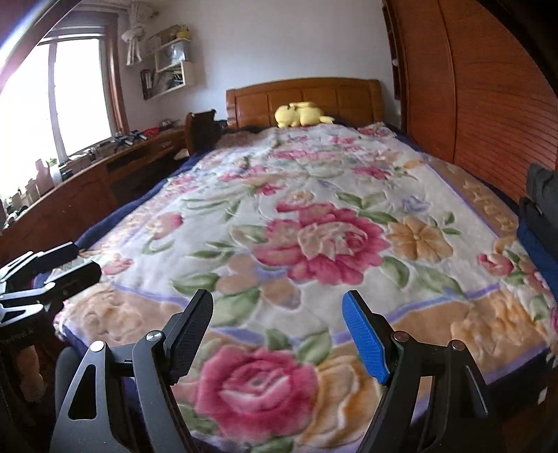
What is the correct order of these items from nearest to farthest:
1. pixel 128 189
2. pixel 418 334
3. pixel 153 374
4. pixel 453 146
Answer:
pixel 153 374 → pixel 418 334 → pixel 453 146 → pixel 128 189

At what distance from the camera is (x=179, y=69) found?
1452 mm

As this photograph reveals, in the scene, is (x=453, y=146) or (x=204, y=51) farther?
(x=204, y=51)

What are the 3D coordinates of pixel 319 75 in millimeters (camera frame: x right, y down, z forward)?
(363, -1351, 1505)

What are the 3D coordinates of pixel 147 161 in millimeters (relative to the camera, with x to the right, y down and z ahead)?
(-1019, -547, 1410)

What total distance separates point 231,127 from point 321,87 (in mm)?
874

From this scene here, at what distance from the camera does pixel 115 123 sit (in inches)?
58.02

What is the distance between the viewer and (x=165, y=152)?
1.596 metres

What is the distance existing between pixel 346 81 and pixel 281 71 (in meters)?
0.574

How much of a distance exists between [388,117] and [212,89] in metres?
1.642

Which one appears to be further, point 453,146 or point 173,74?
point 173,74

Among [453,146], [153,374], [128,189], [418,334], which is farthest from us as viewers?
[128,189]

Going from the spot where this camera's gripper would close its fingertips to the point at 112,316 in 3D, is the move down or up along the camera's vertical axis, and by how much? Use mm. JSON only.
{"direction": "down", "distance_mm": 118}

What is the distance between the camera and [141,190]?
1425 millimetres

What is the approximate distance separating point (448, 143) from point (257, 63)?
1656 millimetres

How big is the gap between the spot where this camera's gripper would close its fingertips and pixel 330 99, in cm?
190.6

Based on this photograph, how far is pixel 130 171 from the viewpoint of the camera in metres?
1.264

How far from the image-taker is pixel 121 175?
1199mm

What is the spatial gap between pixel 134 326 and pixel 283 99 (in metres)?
1.883

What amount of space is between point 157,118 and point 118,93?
0.578m

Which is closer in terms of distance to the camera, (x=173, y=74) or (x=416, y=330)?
(x=416, y=330)

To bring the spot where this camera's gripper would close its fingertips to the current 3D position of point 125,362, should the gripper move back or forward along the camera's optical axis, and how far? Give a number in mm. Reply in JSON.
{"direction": "back", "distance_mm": 74}

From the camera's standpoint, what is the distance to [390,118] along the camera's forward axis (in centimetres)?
158.8

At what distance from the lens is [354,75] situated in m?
1.459

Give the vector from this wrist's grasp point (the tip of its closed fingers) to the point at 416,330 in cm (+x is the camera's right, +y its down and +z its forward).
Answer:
(18.4, 9.7, 9.7)

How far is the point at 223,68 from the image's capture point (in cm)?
154.6

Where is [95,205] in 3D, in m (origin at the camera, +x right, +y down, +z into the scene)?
(-1.189, -0.166, 1.035)
